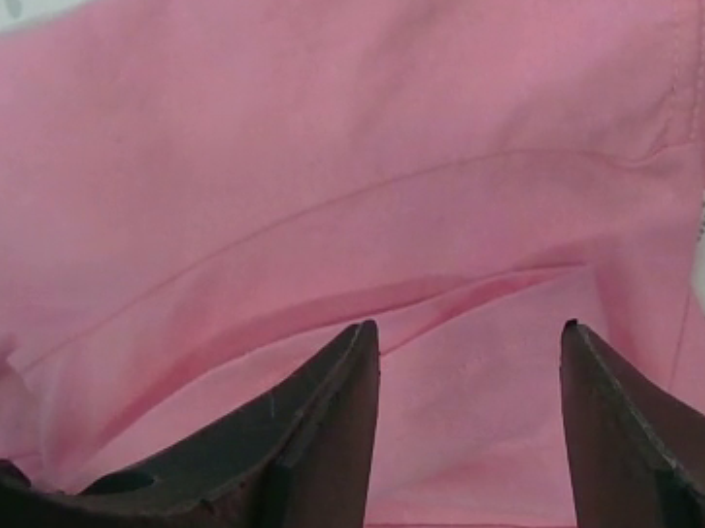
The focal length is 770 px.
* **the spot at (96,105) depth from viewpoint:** 0.23 metres.
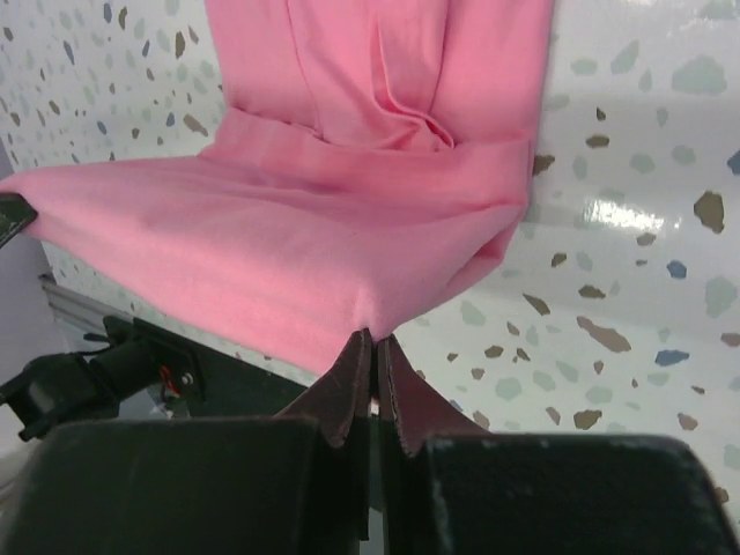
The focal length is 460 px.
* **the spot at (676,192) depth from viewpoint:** 0.21 metres.
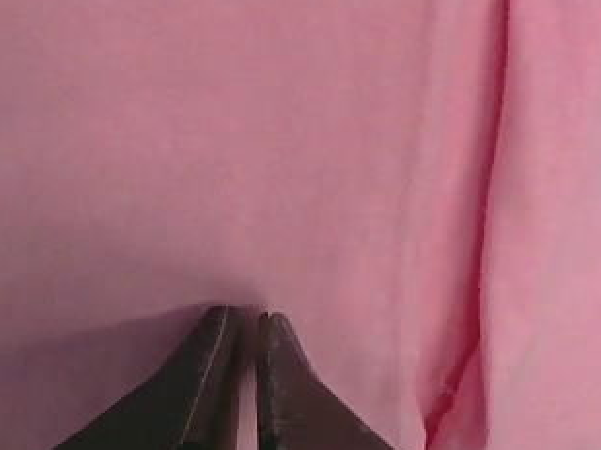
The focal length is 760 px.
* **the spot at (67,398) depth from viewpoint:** 0.14 metres.
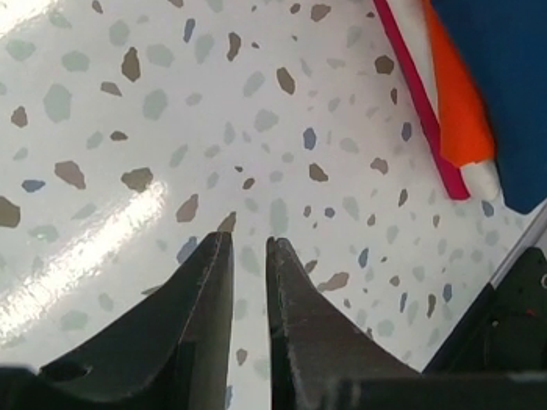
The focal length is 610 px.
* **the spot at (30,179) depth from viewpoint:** 0.33 metres.
